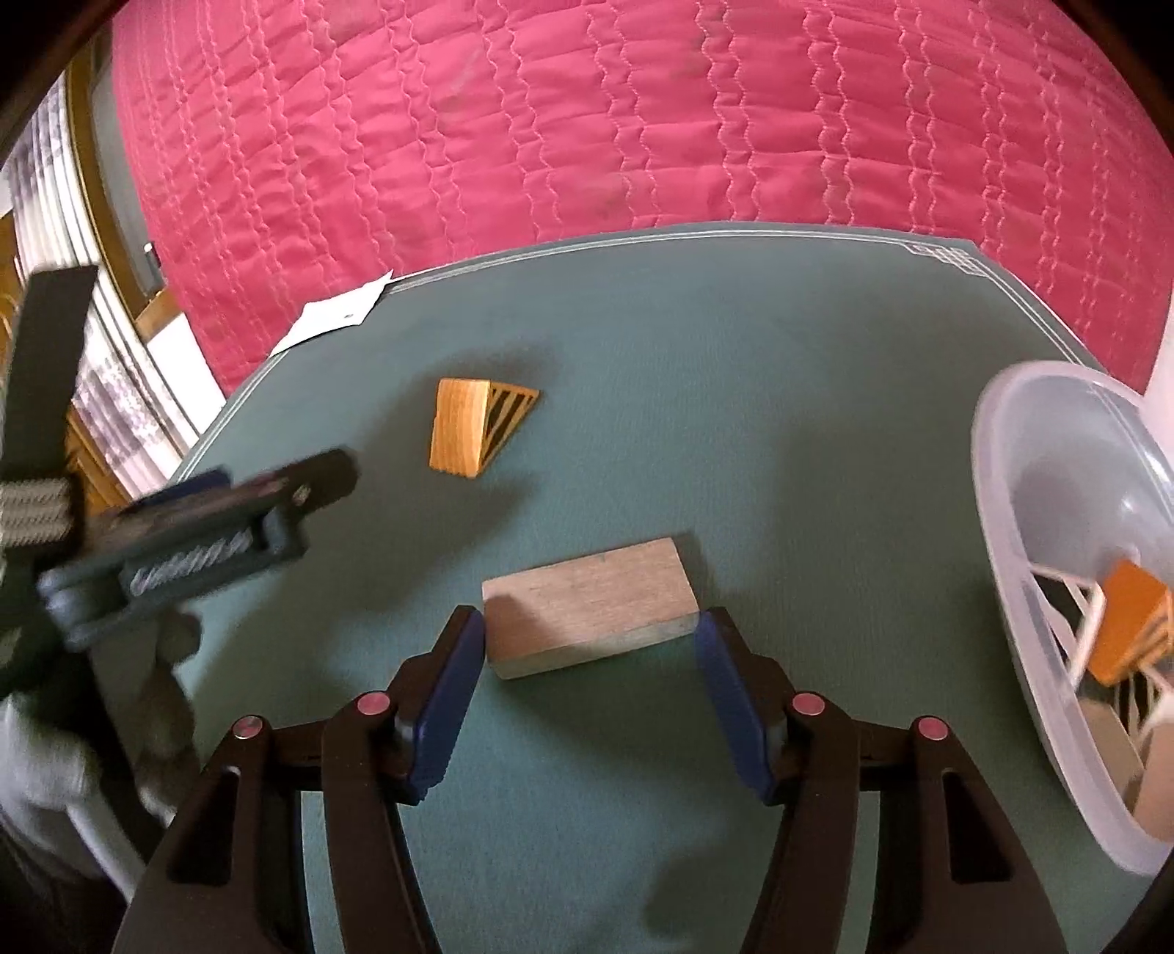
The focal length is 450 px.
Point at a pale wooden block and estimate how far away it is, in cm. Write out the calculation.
Location: (617, 601)
Edge pixels: (575, 559), (599, 657)
Apparent size = √((599 − 575)² + (657 − 559)²) = 101 px
Actual size ≈ 3.0 cm
Depth = focal length × actual size / apparent size = 450 × 3.0 / 101 = 13.4 cm
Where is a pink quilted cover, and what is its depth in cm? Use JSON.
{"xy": [430, 153], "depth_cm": 35.7}
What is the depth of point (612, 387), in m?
0.22
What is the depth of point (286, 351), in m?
0.40
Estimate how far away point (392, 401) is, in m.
0.26
